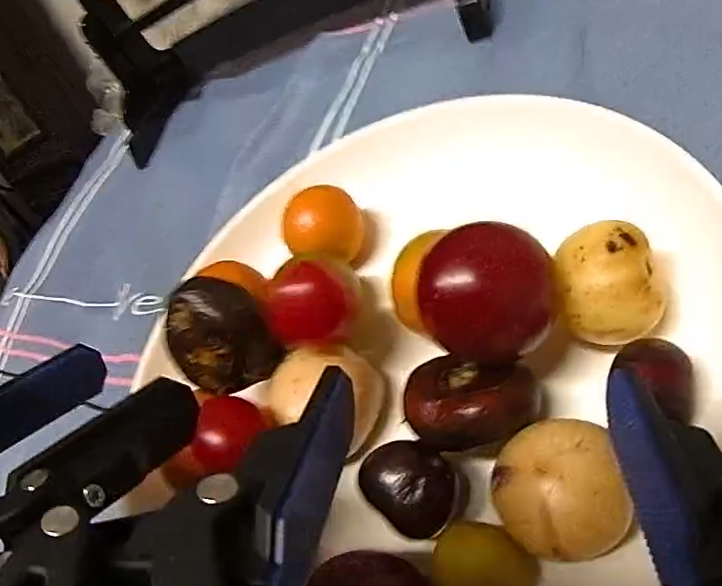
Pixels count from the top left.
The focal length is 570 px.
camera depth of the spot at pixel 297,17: 431 mm
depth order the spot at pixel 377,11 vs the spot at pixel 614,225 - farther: the spot at pixel 377,11
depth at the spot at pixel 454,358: 168 mm
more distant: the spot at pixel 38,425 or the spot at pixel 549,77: the spot at pixel 549,77
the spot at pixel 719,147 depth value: 187 mm
